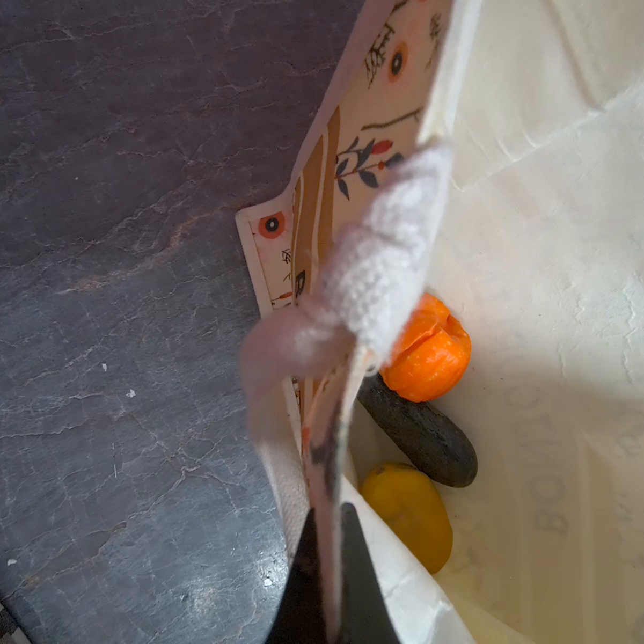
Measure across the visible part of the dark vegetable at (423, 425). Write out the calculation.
Physical size ≈ 4.0 cm
Edge pixels: (400, 450), (438, 410)
Apparent size = √((438 − 400)² + (450 − 410)²) = 55 px
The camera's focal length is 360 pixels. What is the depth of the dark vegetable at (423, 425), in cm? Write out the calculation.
Depth = focal length × physical size ÷ apparent size = 360 × 4.0 ÷ 55 = 26.2 cm
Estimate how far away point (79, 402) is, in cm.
28.7
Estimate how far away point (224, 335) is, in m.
0.313
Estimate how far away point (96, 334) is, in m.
0.295
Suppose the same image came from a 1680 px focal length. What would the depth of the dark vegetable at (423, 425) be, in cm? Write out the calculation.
Depth = focal length × physical size ÷ apparent size = 1680 × 4.0 ÷ 55 = 122.2 cm
